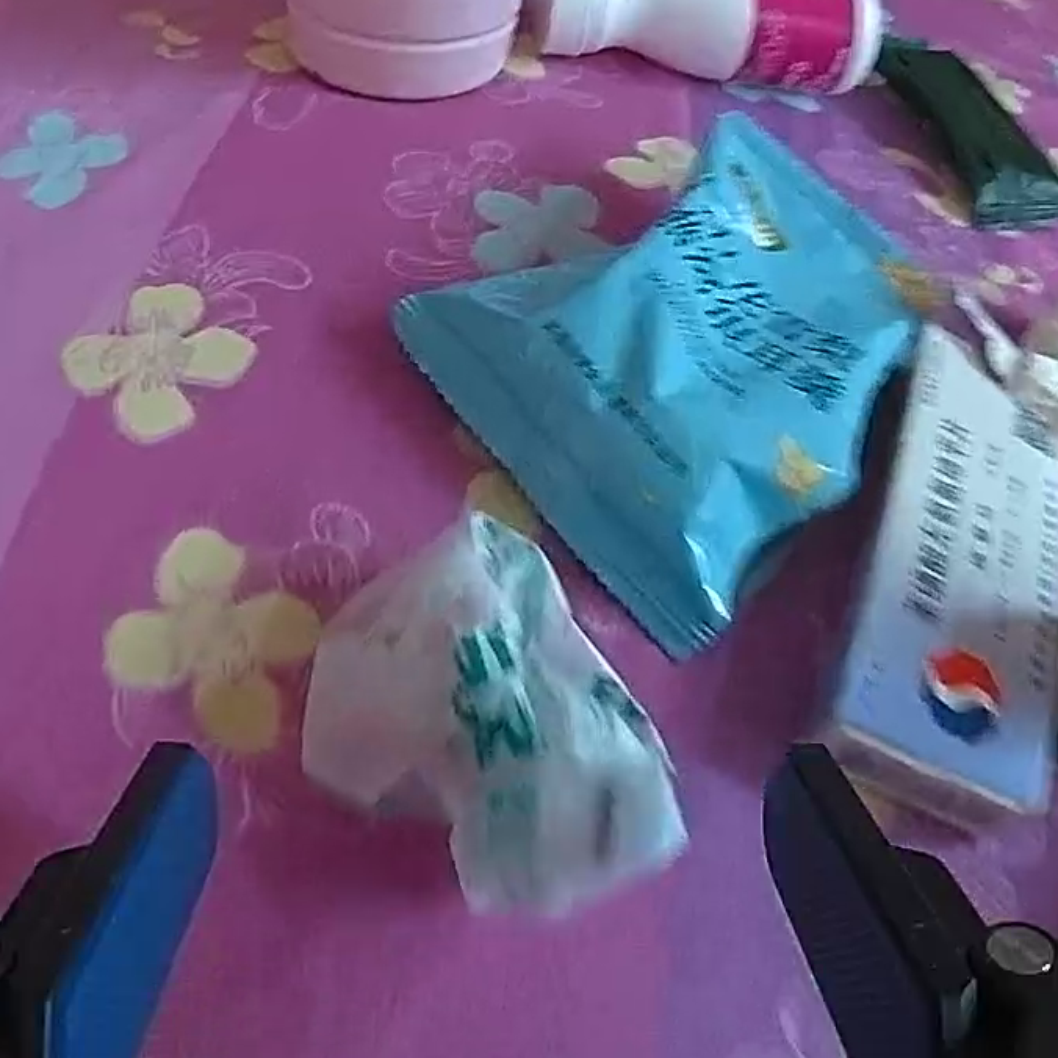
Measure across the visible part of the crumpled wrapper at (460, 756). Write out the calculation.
Actual size ~ 4.2 cm
Endpoints: (377, 811), (607, 662)
Apparent size = sqrt((607 - 377)**2 + (811 - 662)**2) = 274 px
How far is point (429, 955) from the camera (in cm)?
13.7
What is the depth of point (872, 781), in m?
0.16
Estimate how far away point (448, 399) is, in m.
0.19
